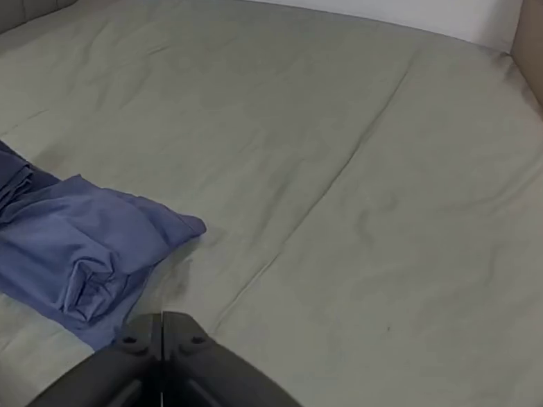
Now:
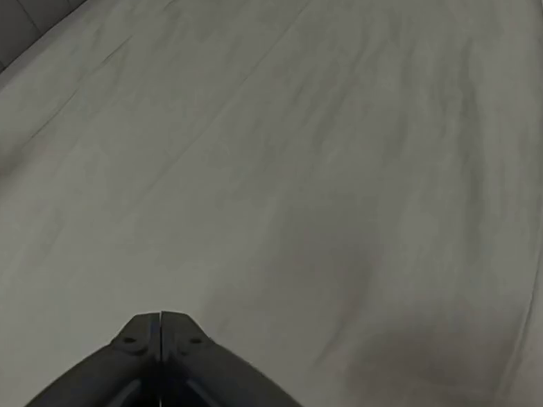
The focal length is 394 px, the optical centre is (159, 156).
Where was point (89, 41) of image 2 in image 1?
[76, 55]
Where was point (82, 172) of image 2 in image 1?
[74, 155]
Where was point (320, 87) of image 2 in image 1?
[218, 157]
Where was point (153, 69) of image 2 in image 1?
[127, 105]
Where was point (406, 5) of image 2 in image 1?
[283, 128]
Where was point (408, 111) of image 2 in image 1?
[253, 183]
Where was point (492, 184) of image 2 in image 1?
[274, 223]
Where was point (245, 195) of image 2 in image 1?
[168, 195]
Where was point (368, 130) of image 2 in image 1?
[232, 185]
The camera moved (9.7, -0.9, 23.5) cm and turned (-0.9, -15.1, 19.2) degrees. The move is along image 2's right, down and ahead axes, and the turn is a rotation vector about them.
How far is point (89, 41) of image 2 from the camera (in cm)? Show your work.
In image 1: (76, 55)
Lens distortion: small
With the camera's turn undone = (76, 55) rotated by (0.9, 15.1, -19.2) degrees = (150, 67)
Parallax in x = 150 − 89 = 61 px
Pixels from centre = 150 − 159 = -9 px
Depth = (focal length × move right − pixels from centre × move ahead) / parallax = (394 × 9.7 − (-9) × 23.5) / 61 = (3821.8 − (-211.5)) / 61 = 4033.3 / 61 = 66.1 cm
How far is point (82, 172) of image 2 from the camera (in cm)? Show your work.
In image 1: (74, 155)
Lens distortion: small
With the camera's turn undone = (74, 155) rotated by (0.9, 15.1, -19.2) degrees = (181, 159)
Parallax in x = 181 − 82 = 99 px
Pixels from centre = 181 − 159 = 22 px
Depth = (focal length × move right − pixels from centre × move ahead) / parallax = (394 × 9.7 − 22 × 23.5) / 99 = (3821.8 − 517) / 99 = 3304.8 / 99 = 33.4 cm
